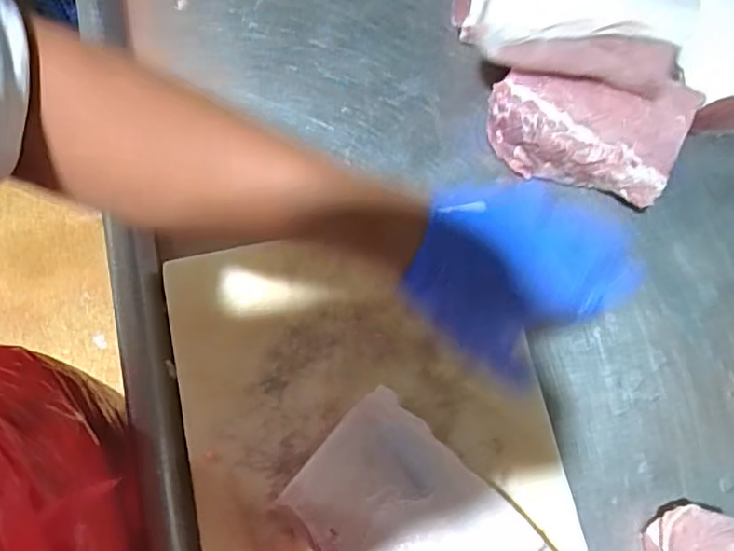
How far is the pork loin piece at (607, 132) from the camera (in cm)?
56.0
